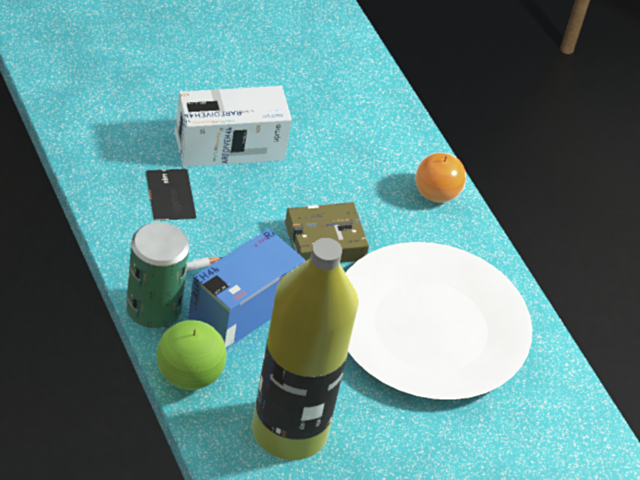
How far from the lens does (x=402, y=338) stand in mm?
2164

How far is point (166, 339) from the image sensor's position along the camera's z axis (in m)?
2.042

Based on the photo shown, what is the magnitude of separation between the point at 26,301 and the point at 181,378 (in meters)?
1.156

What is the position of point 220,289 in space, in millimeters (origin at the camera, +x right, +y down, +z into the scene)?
(-114, 57, 2079)

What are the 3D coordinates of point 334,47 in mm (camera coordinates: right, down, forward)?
(20, -266, 2498)

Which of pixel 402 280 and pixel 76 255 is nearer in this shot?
pixel 402 280

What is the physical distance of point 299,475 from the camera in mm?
2018

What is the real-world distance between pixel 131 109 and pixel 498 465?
691mm

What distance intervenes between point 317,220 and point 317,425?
33.7 centimetres

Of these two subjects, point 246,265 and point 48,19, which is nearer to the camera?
point 246,265

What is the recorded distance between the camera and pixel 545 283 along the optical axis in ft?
10.900

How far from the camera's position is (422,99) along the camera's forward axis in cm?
360.7

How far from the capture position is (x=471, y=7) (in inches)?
150.20

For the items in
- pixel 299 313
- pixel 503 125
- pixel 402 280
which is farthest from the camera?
pixel 503 125

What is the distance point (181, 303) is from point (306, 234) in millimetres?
193

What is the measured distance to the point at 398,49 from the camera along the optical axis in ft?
12.127

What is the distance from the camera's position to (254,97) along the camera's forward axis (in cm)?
230.3
